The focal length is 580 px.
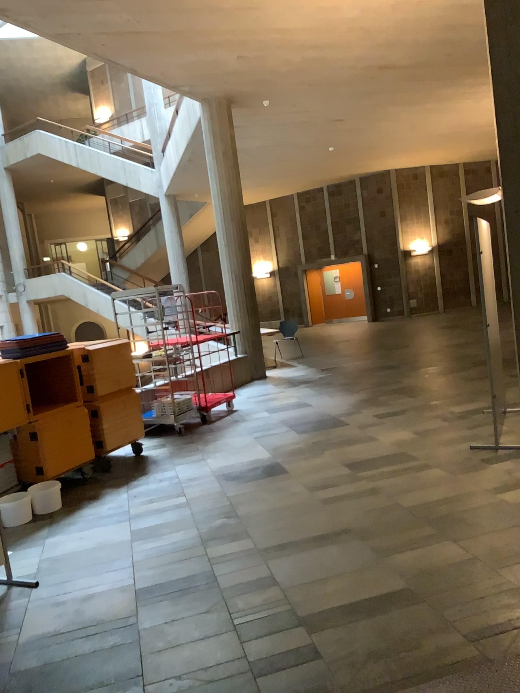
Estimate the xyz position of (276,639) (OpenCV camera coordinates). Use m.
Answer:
(0.07, 1.35, 2.66)

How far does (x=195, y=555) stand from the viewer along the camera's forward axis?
358 cm

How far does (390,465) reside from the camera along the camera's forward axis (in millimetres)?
4684

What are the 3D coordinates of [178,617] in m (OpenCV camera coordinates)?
(-0.42, 1.38, 2.93)

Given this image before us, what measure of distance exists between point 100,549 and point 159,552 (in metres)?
0.45

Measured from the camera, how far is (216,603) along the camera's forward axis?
301cm

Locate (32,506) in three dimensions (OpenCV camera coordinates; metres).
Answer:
(-1.77, 1.25, 4.49)

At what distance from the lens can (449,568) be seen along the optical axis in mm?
3033

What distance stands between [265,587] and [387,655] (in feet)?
2.72

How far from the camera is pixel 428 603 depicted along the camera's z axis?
108 inches

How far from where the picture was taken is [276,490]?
4.48 meters

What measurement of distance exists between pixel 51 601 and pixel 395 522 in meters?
2.09

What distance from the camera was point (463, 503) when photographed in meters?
3.80

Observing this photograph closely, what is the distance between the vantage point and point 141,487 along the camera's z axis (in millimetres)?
4941

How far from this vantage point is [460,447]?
4.86 meters
